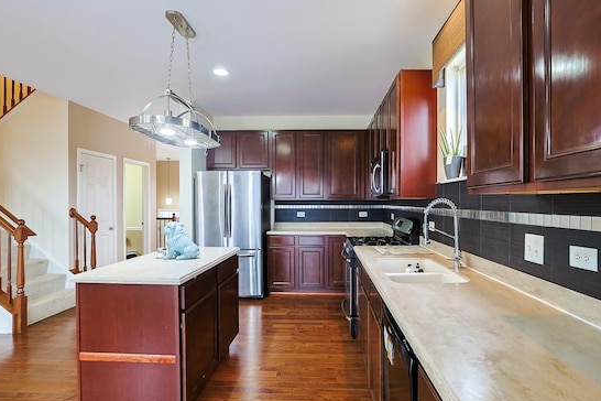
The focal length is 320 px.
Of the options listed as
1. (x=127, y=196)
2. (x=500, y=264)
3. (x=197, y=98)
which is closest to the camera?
(x=500, y=264)

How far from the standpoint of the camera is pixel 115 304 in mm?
1847

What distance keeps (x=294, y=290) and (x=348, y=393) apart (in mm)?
2450

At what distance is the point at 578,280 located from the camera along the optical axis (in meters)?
1.07

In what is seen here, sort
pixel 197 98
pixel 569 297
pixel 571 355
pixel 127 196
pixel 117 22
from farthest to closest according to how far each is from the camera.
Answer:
pixel 127 196 → pixel 197 98 → pixel 117 22 → pixel 569 297 → pixel 571 355

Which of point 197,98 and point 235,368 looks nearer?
point 235,368

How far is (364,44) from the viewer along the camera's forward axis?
2656 mm

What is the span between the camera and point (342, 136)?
4776mm

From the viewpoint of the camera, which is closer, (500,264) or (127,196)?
(500,264)

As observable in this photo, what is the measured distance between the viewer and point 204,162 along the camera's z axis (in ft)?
15.9

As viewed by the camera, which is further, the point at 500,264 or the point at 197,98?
the point at 197,98

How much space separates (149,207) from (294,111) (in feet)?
11.1

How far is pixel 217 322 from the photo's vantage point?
2.39 metres

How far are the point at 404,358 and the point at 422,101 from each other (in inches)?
79.8

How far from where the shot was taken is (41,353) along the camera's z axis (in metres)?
2.88

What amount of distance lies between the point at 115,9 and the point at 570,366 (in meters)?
3.00

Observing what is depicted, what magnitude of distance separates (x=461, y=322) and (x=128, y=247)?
26.3 ft

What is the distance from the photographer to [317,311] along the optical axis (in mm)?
3804

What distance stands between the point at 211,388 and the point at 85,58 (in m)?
3.05

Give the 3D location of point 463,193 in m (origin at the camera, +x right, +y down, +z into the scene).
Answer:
(1.07, -0.05, 2.02)

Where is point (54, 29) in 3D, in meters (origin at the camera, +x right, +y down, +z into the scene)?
(-1.86, -1.30, 2.58)

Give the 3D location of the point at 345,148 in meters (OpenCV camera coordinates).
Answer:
(0.68, -0.78, 4.77)

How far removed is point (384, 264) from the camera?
83.2 inches
